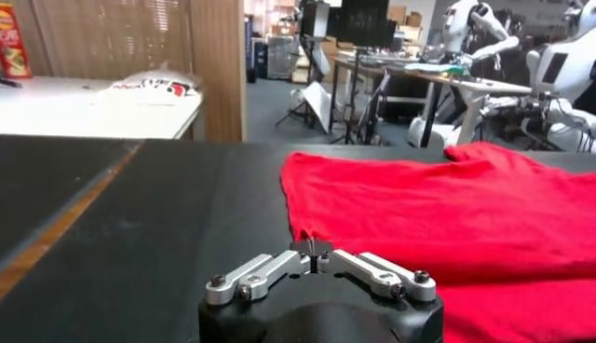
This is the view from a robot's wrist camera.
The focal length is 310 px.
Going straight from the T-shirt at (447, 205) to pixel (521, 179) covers 0.2 meters.
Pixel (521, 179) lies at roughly 0.5 meters from the camera.
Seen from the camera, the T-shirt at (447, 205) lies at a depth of 0.4 meters.
